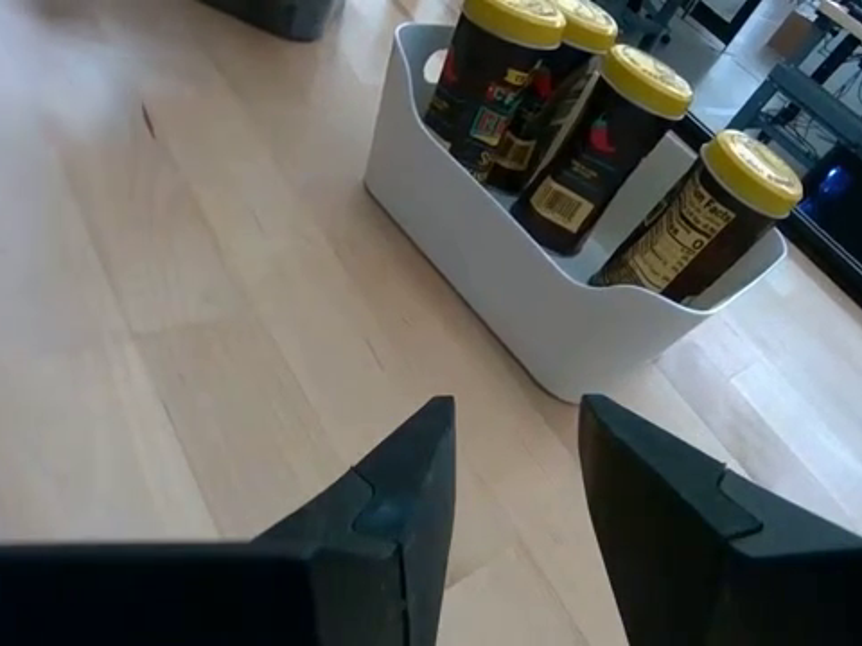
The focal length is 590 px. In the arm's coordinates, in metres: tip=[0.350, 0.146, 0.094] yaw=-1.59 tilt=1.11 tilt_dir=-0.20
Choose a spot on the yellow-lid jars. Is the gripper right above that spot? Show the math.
Yellow-lid jars: pixel (618, 117)
Going straight down, the gripper lands at: (381, 596)
Gap right in the image ≈ 0.075 m
Gap up in the image ≈ 0.201 m
Image right, in the arm's axes = (cos(yaw), sin(yaw)) = (cos(-1.59), sin(-1.59)) = (-0.019, -1.000)
Image up, in the arm's axes = (-sin(yaw), cos(yaw)) = (1.000, -0.019)
Move = gap right × image right + gap up × image up = 0.075 × (-0.019, -1.000) + 0.201 × (1.000, -0.019) = (0.200, -0.079) m
New position = tip + move = (0.350, 0.146) + (0.200, -0.079) = (0.550, 0.067) m
Distance to move = √(0.200² + (-0.079)²) = 0.215 m
Lined up (within 0.02 m)? 0.215 ≥ 0.02, so no
